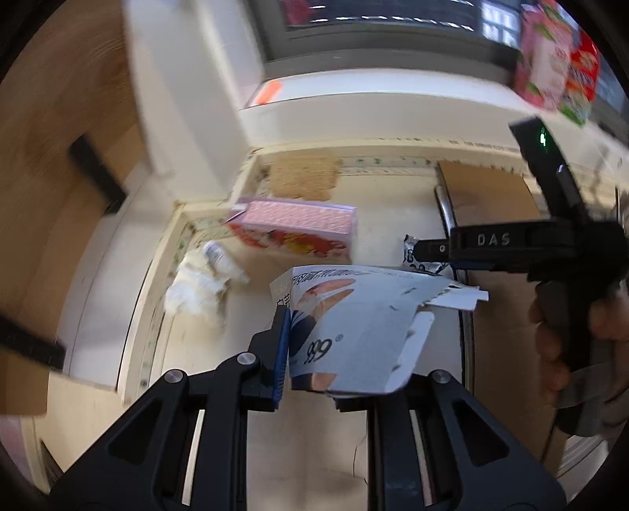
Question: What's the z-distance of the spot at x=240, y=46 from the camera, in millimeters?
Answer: 245 millimeters.

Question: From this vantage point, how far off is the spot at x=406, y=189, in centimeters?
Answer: 31.8 centimeters.

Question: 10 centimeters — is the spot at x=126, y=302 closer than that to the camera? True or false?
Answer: False.

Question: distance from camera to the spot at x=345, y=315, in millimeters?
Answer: 81 millimeters.

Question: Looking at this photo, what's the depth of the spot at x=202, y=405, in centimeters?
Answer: 6.3 centimeters.

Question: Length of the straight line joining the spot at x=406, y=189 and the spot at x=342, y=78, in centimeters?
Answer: 19.9 centimeters.

